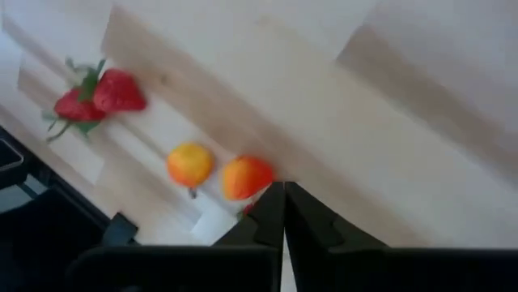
### Seen in this image, does the yellow-orange round fruit near (x=190, y=165) lie left or right of the gripper?
left

### The yellow-orange round fruit near (x=190, y=165) needs to end up where the redder orange fruit near (x=246, y=176) is; how far left/right, up/down and forward/back should it go by the camera's axes?
right by 0.039 m, down by 0.006 m, back by 0.013 m

